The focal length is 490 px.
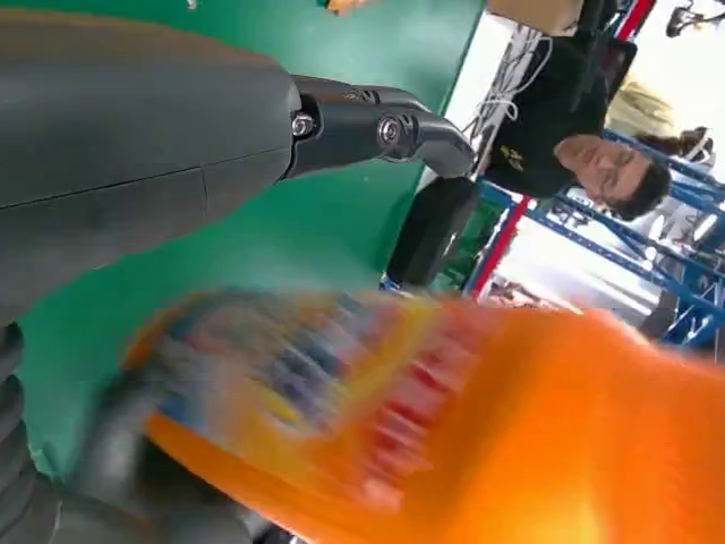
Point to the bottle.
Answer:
(499, 421)

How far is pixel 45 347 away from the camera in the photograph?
0.345 meters

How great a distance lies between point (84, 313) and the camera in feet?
1.195

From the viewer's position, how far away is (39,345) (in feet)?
1.108

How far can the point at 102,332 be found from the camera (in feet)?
1.296

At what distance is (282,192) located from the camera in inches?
21.79
